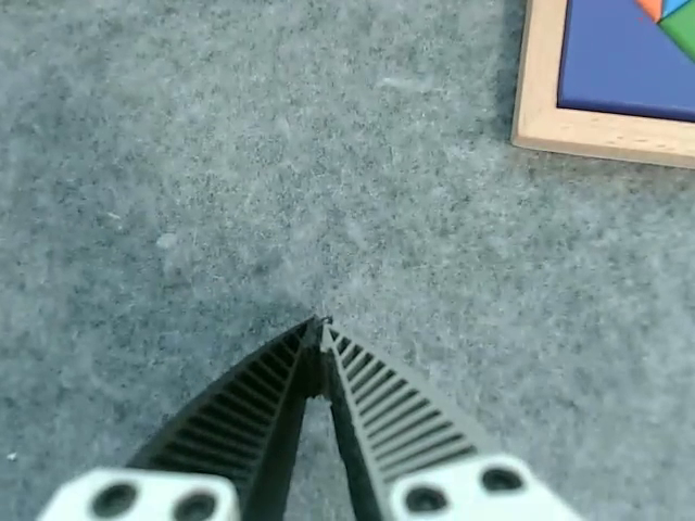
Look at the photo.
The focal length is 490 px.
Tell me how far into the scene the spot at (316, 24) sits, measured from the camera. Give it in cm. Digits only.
15.6
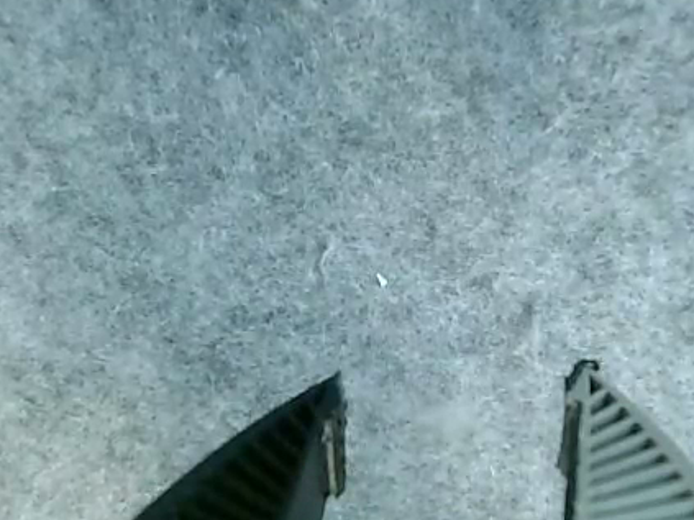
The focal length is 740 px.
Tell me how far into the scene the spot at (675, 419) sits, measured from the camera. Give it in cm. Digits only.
17.3
